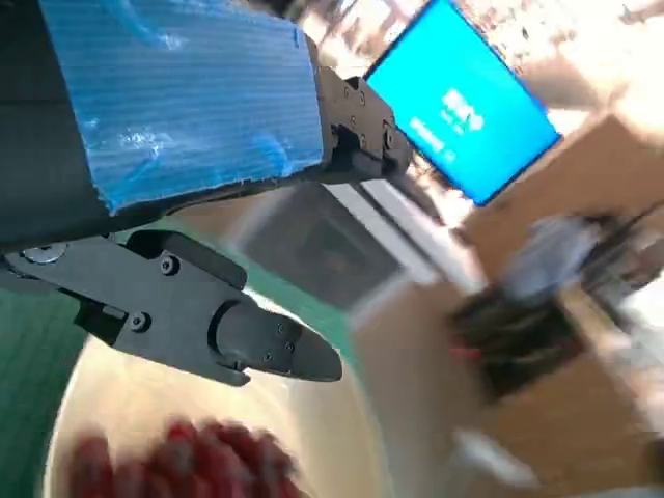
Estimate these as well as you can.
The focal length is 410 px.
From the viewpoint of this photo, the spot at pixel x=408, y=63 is 1127 millimetres away.
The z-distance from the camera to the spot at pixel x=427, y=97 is 1173 millimetres.
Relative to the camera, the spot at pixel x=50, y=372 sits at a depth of 238 millimetres.
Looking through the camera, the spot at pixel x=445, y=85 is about 1164 millimetres away.
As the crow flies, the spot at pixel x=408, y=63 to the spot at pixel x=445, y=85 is 129 millimetres.
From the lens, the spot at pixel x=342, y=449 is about 326 millimetres away.
